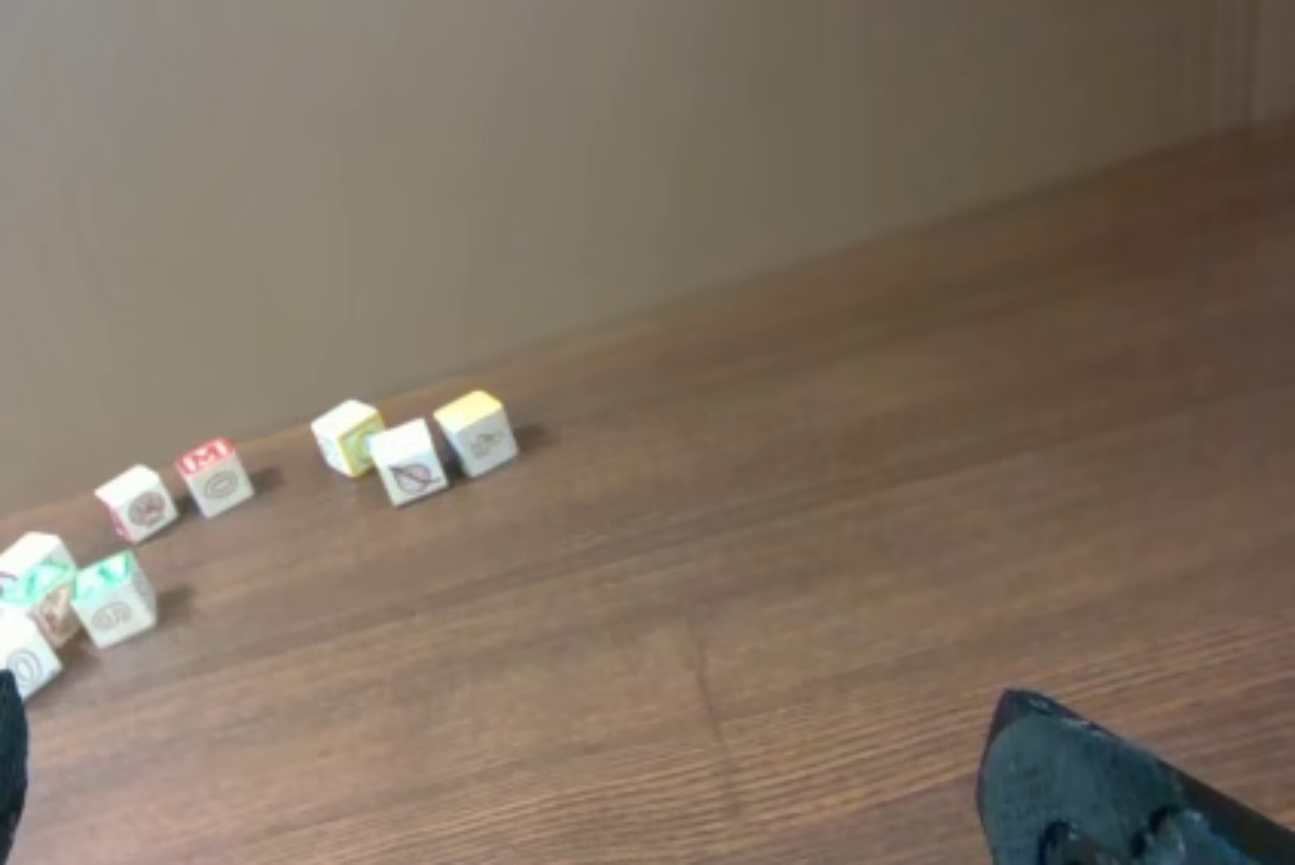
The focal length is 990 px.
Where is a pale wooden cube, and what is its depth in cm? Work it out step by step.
Location: (474, 423)
Opposite edges: (462, 397), (496, 466)
Span in the image = √((496 − 462)² + (466 − 397)²) = 77 px
Actual span ≈ 4.0 cm
Distance from the camera = focal length × actual span ÷ span in the image = 990 × 4.0 ÷ 77 = 51.4 cm
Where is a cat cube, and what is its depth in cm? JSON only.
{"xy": [212, 466], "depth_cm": 56.0}
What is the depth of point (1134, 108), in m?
0.623
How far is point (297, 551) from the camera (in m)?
0.507
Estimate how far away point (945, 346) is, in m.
0.504
